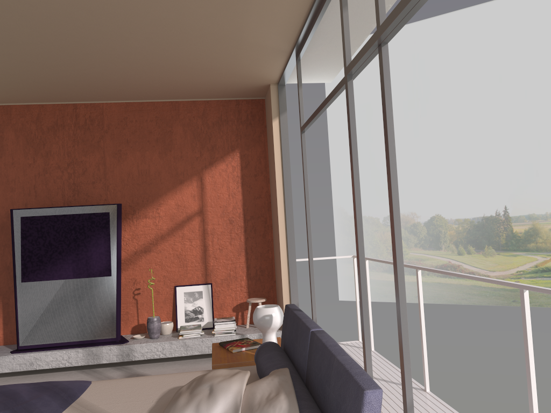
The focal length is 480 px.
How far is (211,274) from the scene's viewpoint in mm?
5989

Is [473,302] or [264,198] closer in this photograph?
[264,198]

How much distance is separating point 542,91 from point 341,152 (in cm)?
884

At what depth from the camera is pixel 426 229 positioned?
21.3 m

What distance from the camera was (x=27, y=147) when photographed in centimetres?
578

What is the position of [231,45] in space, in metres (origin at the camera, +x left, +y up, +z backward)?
(0.41, 1.48, -4.37)

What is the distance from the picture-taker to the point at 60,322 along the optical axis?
5282 mm

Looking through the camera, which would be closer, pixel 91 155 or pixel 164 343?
pixel 164 343

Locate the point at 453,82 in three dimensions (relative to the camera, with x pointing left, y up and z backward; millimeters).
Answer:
(-7730, 5391, -20740)

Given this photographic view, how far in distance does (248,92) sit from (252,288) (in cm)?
246

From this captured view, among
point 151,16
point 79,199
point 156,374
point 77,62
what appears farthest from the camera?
point 79,199

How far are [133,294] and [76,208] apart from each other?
4.10 feet

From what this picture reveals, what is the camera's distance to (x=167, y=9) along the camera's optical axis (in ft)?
11.8

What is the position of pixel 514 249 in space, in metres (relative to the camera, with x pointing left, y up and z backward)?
(-9.73, -1.77, -19.46)

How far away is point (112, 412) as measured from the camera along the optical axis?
2.46 metres

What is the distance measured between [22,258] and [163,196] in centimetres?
171

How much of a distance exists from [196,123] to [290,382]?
14.8ft

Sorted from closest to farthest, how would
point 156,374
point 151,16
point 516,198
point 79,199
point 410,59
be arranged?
point 151,16 → point 156,374 → point 79,199 → point 516,198 → point 410,59

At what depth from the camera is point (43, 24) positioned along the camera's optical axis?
12.2 feet

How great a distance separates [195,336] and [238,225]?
1.45 m

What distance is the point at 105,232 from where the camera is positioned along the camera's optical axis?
545cm

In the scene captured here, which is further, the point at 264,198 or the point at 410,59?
the point at 410,59

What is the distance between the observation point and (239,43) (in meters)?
4.33
